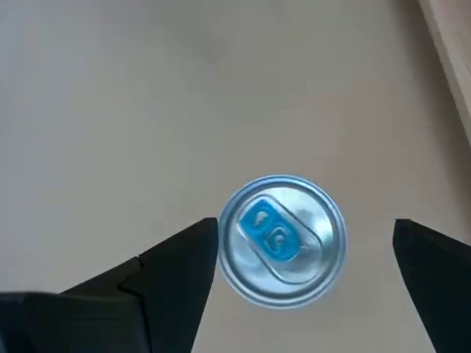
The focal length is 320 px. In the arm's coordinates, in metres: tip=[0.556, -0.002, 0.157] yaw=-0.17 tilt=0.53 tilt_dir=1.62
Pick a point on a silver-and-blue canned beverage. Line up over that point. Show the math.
Silver-and-blue canned beverage: at (282, 253)
Spot straight below the gripper: (316, 229)
Offset right in the image: about -0.011 m
Offset up in the image: about -0.009 m
Image right, in the arm's axes = (cos(yaw), sin(yaw)) = (cos(-0.17), sin(-0.17)) = (0.986, -0.169)
Image up, in the arm's axes = (-sin(yaw), cos(yaw)) = (0.169, 0.986)
Move = offset right * image right + offset up * image up = -0.011 * (0.986, -0.169) + (-0.009) * (0.169, 0.986) = (-0.012, -0.007) m
Goal = tip + move = (0.556, -0.002) + (-0.012, -0.007) = (0.544, -0.009) m
Length of the move = sqrt((-0.012)^2 + (-0.007)^2) = 0.014 m
Lined up already (within 0.02 m)? 0.014 < 0.02, so yes
